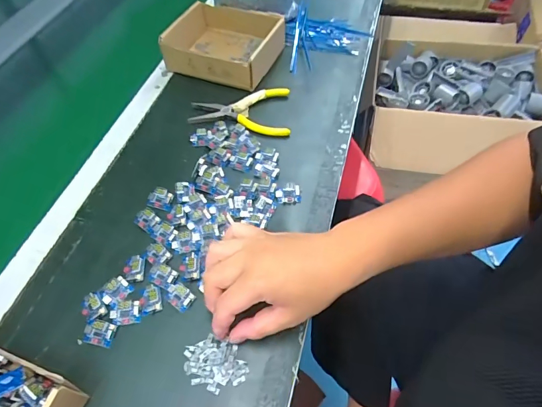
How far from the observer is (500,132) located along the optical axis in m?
0.99

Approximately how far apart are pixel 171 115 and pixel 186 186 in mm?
153

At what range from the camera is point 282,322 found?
0.34 m

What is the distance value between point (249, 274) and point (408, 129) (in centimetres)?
83.9

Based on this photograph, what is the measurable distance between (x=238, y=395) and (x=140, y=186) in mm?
282

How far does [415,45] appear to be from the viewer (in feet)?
4.04

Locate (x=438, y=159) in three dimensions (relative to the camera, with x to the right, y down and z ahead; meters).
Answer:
(0.448, -0.118, 1.027)

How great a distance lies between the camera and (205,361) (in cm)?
36.3

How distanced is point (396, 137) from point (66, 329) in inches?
35.11

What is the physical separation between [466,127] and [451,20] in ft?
2.11

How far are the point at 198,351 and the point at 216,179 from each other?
0.675 ft

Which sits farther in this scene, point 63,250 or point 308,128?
point 308,128

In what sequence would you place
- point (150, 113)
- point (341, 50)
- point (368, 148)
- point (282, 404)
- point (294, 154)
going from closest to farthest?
point (282, 404) < point (294, 154) < point (150, 113) < point (341, 50) < point (368, 148)

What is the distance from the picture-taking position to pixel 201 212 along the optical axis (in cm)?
45.9

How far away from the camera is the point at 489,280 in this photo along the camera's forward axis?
71.2 centimetres

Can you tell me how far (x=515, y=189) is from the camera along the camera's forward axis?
0.38m

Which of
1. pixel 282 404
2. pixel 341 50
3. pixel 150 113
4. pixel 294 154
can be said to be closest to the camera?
pixel 282 404

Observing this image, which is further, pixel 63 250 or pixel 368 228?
pixel 63 250

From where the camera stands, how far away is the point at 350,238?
36.2 cm

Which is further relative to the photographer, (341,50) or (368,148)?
(368,148)

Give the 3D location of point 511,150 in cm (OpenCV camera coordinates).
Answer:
(25.1, -5.5, 40.1)

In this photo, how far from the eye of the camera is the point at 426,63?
1.22 m

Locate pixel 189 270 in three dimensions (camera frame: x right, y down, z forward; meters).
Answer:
(-0.088, 0.072, 0.411)
